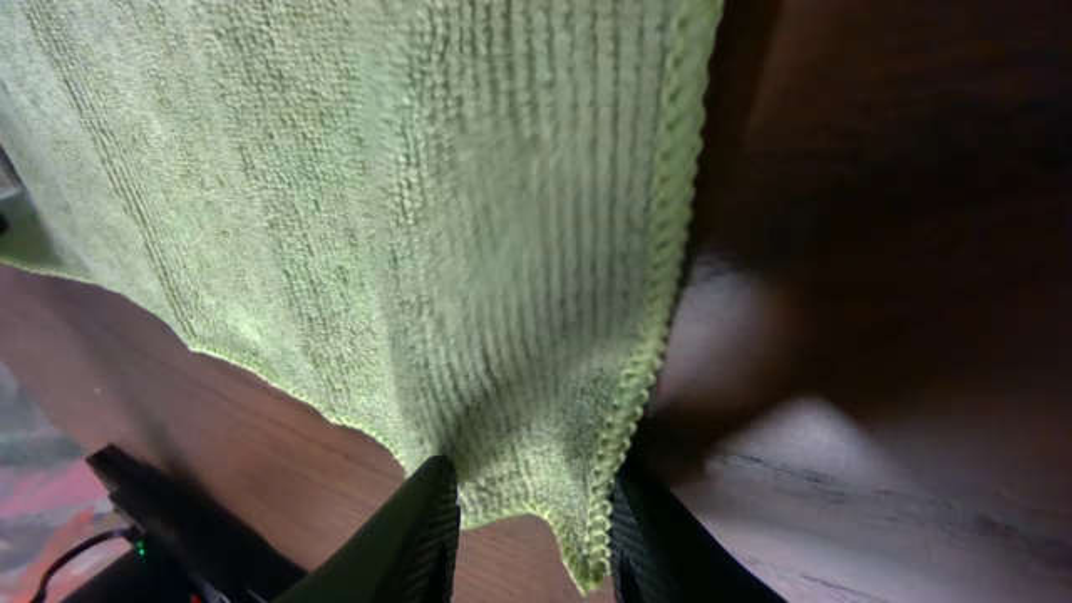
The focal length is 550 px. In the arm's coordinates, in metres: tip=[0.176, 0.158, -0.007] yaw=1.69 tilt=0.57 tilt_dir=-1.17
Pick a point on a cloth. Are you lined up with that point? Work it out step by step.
Cloth: pixel (371, 181)
Spot straight below the gripper: (540, 484)
Error right in the image ≈ -0.033 m
Error up in the image ≈ 0.049 m
Image right, in the arm's axes = (cos(yaw), sin(yaw)) = (cos(1.69), sin(1.69)) = (-0.119, 0.993)
Image up, in the arm's axes = (-sin(yaw), cos(yaw)) = (-0.993, -0.119)
Move = error right × image right + error up × image up = -0.033 × (-0.119, 0.993) + 0.049 × (-0.993, -0.119) = (-0.045, -0.039) m
Target = tip + move = (0.176, 0.158) + (-0.045, -0.039) = (0.131, 0.119) m
Distance to move = √((-0.045)² + (-0.039)²) = 0.060 m
Lined up (within 0.02 m)? 0.060 ≥ 0.02, so no
